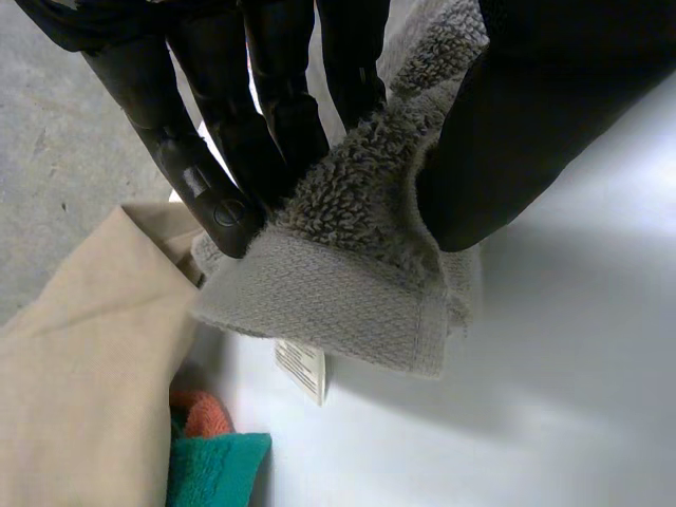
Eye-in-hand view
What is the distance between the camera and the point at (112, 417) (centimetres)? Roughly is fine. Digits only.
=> 19
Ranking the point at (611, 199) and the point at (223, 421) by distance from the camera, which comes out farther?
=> point at (223, 421)
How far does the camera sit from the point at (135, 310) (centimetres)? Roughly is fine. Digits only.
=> 23
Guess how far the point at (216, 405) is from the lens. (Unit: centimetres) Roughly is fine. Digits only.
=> 24
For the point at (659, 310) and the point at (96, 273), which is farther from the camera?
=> point at (96, 273)
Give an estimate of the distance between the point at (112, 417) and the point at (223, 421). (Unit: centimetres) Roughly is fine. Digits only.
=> 6
